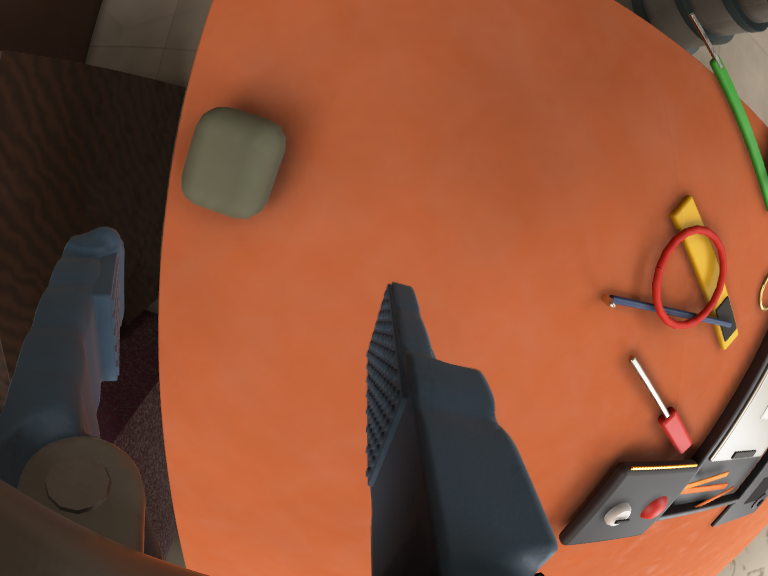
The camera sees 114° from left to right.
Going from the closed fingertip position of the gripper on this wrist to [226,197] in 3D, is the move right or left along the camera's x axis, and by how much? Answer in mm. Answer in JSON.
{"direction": "left", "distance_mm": 78}

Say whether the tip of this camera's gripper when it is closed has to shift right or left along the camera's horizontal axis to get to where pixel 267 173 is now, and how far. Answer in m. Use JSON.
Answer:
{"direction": "left", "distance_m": 0.057}

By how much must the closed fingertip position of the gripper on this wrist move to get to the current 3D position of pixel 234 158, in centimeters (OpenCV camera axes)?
(-7.2, -7.7, 3.3)

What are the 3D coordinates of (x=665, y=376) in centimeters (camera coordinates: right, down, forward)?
(26.4, 8.3, 28.7)

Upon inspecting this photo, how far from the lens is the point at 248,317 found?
248 mm

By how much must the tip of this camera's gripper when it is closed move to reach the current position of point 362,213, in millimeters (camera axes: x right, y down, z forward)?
(-9, -56, 82)

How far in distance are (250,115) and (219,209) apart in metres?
0.053

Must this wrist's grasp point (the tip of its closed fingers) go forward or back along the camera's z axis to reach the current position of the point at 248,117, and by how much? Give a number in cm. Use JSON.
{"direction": "forward", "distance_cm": 3.2}

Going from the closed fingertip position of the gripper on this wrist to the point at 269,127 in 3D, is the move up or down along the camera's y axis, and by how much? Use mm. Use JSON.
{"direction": "up", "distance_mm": 94}

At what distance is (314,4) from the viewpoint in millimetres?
179

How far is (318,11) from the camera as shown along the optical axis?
7.13 inches

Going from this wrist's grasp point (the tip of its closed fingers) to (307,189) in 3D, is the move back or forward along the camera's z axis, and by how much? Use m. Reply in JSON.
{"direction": "forward", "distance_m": 0.076}

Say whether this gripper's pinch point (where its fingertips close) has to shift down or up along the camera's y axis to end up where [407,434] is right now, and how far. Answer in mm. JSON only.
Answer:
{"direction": "down", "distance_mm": 17}

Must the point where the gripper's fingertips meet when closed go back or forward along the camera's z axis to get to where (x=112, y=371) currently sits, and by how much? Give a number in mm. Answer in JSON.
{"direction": "back", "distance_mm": 58}

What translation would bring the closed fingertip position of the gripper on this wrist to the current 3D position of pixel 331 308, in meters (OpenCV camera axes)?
(-0.031, 0.002, 0.103)

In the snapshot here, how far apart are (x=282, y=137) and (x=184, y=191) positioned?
0.200ft

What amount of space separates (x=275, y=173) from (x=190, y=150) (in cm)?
4.9

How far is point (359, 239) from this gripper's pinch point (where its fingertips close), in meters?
0.098

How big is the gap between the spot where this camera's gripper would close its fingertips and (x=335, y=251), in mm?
100

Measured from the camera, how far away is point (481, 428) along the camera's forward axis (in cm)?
6.9
